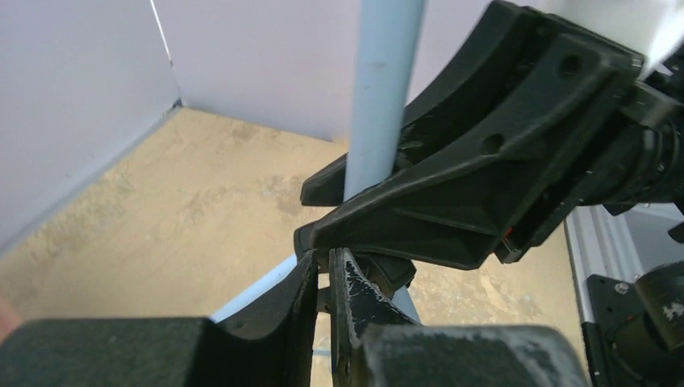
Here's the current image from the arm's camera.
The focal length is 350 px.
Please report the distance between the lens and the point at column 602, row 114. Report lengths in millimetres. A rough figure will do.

The camera sees the point at column 602, row 114 at a depth of 111 millimetres.

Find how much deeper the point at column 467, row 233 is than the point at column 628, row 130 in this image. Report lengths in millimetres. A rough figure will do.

The front-to-back separation from the point at column 628, row 130 back to the point at column 467, row 233 is 42 millimetres.

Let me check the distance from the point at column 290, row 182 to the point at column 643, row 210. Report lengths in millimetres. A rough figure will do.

The point at column 290, row 182 and the point at column 643, row 210 sit about 565 millimetres from each other.

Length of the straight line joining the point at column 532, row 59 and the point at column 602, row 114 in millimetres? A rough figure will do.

The direct distance between the point at column 532, row 59 and the point at column 602, row 114 works out to 39 millimetres.

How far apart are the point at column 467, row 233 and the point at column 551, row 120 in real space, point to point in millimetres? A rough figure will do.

The straight-line distance between the point at column 467, row 233 and the point at column 551, row 120 is 63 millimetres.

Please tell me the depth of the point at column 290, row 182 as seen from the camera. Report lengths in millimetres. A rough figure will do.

The point at column 290, row 182 sits 551 millimetres from the camera.

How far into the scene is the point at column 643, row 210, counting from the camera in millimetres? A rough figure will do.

The point at column 643, row 210 lies at roughly 548 millimetres from the camera.

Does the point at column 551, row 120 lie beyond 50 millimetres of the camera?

yes

